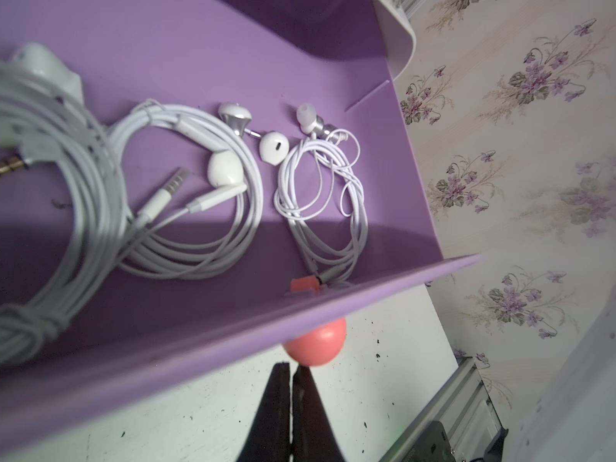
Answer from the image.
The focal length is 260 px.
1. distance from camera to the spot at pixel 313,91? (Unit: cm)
15.5
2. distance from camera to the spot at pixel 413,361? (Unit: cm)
42.5
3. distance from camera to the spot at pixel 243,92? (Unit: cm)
11.3
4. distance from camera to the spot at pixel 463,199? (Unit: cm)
57.8
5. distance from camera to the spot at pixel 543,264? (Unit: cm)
49.7
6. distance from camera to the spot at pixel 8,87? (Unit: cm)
5.9
